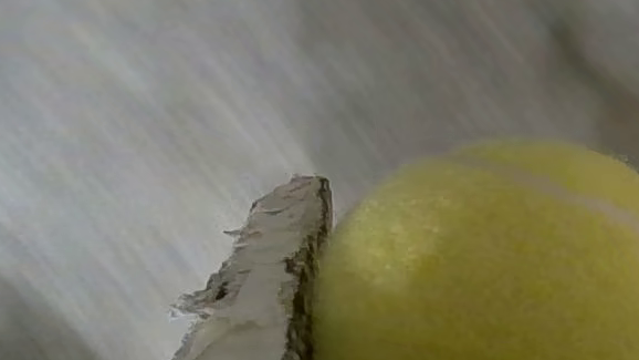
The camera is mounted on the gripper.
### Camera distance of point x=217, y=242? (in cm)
24.6 centimetres

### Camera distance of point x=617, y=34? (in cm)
15.9 centimetres

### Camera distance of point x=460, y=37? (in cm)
17.5 centimetres

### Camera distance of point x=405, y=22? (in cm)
18.0 centimetres

